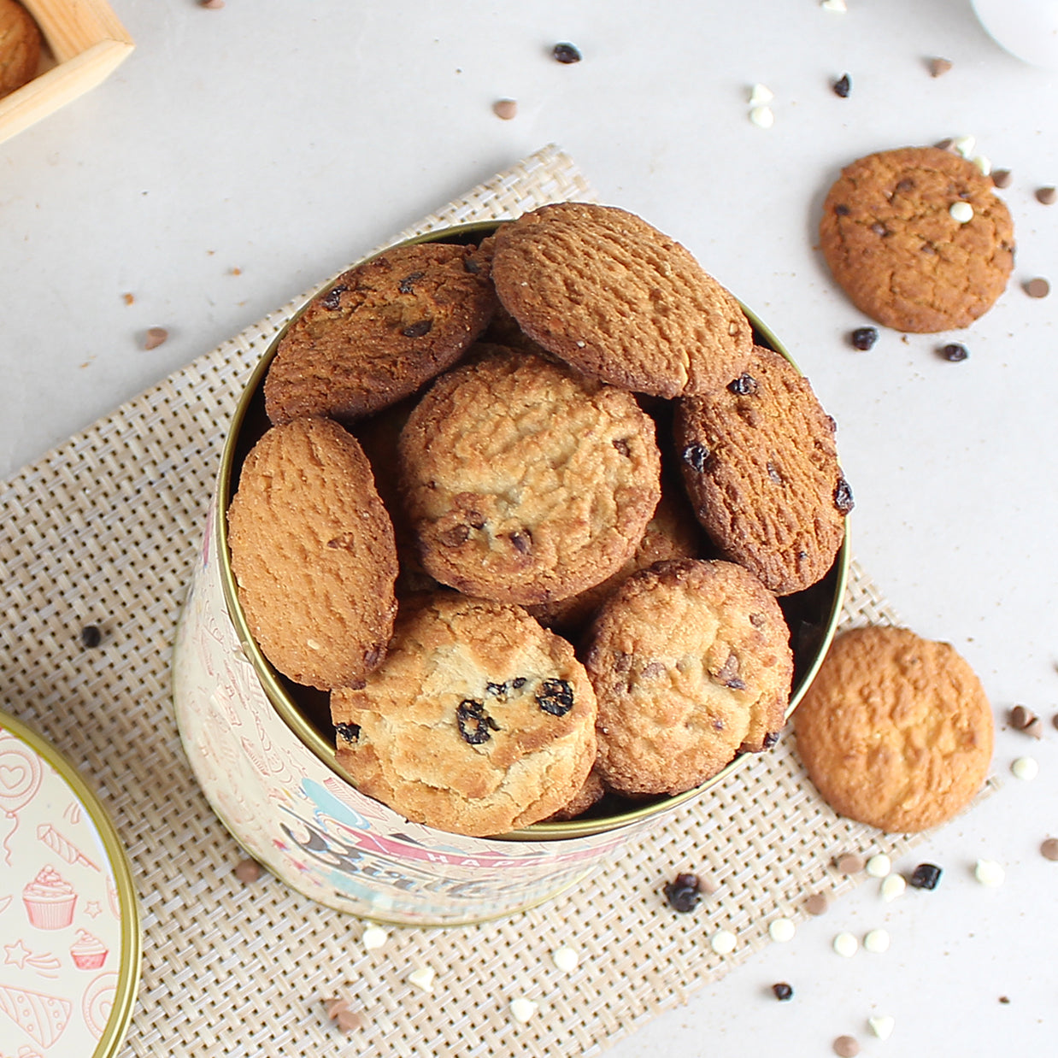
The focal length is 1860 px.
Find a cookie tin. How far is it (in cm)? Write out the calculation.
Location: (316, 794)
Edges: (173, 693), (655, 825)
Apparent size = sqrt((655 - 173)**2 + (825 - 693)**2) = 500 px
Real size ~ 12.9 cm
Depth = focal length * real size / apparent size = 1860 * 12.9 / 500 = 48.0 cm
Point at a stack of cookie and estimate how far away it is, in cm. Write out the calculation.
Location: (533, 520)
Edges: (503, 830), (567, 203)
Apparent size = sqrt((567 - 503)**2 + (830 - 203)**2) = 630 px
Real size ~ 14.5 cm
Depth = focal length * real size / apparent size = 1860 * 14.5 / 630 = 42.8 cm
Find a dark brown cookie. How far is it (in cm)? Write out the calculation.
Location: (619, 299)
Edges: (496, 234), (743, 365)
Apparent size = sqrt((743 - 496)**2 + (365 - 234)**2) = 280 px
Real size ~ 6.4 cm
Depth = focal length * real size / apparent size = 1860 * 6.4 / 280 = 42.5 cm
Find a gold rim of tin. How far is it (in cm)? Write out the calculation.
Location: (323, 743)
Edges: (217, 479), (756, 755)
Apparent size = sqrt((756 - 217)**2 + (755 - 479)**2) = 606 px
Real size ~ 13.9 cm
Depth = focal length * real size / apparent size = 1860 * 13.9 / 606 = 42.7 cm
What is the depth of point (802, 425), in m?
0.46
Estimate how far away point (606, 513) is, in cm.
42.3
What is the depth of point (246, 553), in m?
0.42
